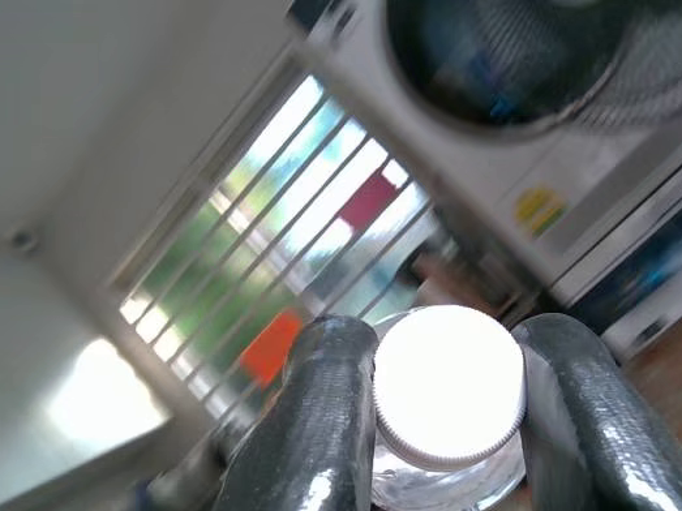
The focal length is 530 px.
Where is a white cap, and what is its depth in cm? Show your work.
Position in the image: (449, 365)
Opposite edges: (449, 306), (449, 469)
Span in pixels = 469 − 306 = 163 px
True span ≈ 2.9 cm
Depth = focal length × true span / span in pixels = 530 × 2.9 / 163 = 9.4 cm
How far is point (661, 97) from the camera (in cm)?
84.1
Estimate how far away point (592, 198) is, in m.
0.955
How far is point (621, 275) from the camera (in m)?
0.968
